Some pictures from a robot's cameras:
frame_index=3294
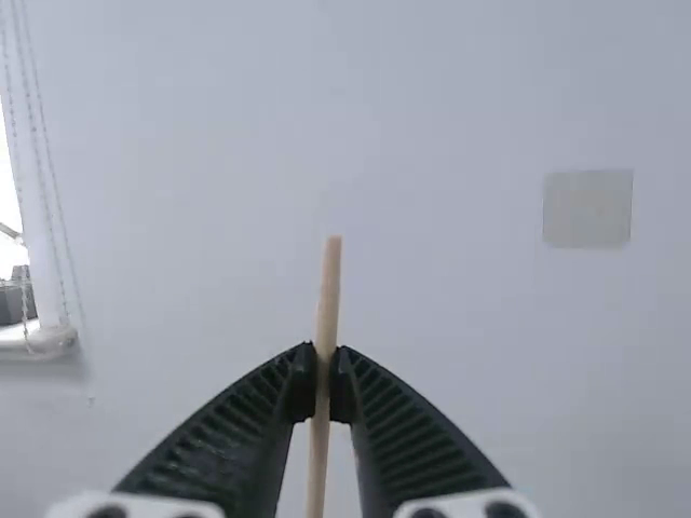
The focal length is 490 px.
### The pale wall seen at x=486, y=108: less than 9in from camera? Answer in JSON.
{"value": false}

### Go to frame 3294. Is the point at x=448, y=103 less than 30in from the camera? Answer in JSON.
{"value": true}

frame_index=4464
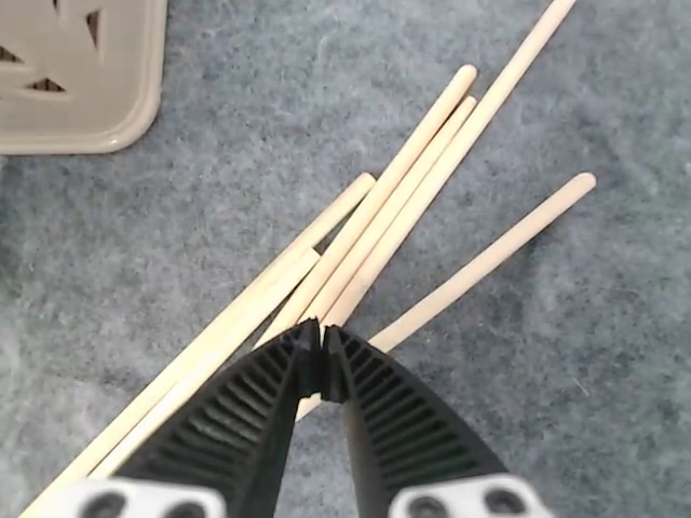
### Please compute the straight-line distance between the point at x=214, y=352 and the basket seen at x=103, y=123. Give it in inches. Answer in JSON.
{"value_in": 3}

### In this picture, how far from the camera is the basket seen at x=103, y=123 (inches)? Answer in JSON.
{"value_in": 6}

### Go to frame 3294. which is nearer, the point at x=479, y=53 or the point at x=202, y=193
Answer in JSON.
{"value": "point at x=479, y=53"}

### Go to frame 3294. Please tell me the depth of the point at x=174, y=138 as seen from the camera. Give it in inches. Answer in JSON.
{"value_in": 20}

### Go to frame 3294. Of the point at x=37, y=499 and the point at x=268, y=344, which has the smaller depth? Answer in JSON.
{"value": "point at x=268, y=344"}

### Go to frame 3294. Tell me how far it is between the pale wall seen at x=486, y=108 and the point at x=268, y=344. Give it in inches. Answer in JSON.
{"value_in": 12}

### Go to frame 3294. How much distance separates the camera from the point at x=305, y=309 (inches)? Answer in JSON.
{"value_in": 19}

